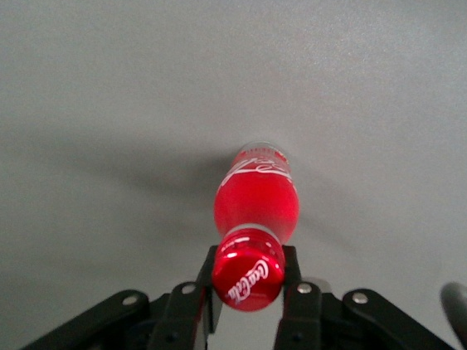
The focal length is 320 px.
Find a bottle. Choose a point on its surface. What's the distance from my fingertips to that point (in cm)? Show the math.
Where the fingertips would meet: at (249, 263), depth ~ 15.5 cm
Bottle: at (257, 199), depth ~ 15.9 cm
Forward = object depth - fingertip depth = 15.9 - 15.5 = 0.4 cm
Right of the fingertips ~ 0.4 cm
Down from the fingertips ~ -3.1 cm
Distance = sqrt(forward**2 + right**2 + down**2) = sqrt(0.4**2 + 0.4**2 + (-3.1)**2) = 3.2 cm
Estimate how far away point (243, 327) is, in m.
0.312
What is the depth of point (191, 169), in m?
0.286
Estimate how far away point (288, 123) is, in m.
0.284
